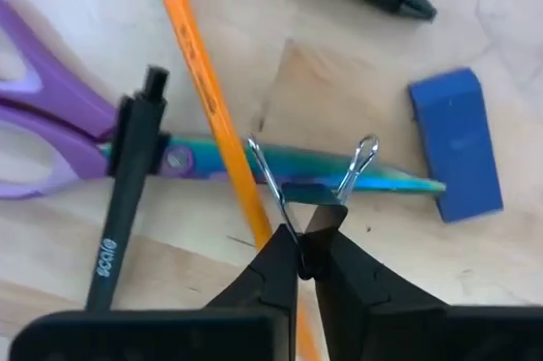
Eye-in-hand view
Operator: If you cut the photo vertically between the orange pencil at (184,29) and the blue eraser-like block at (448,94), would the blue eraser-like block at (448,94) be on the left-hand piece?
a: no b: yes
Robot: a
Operator: If a flashlight at the blue eraser-like block at (448,94) were aimed straight at the orange pencil at (184,29), which way across the photo would its beam point, right or left?
a: left b: right
Robot: a
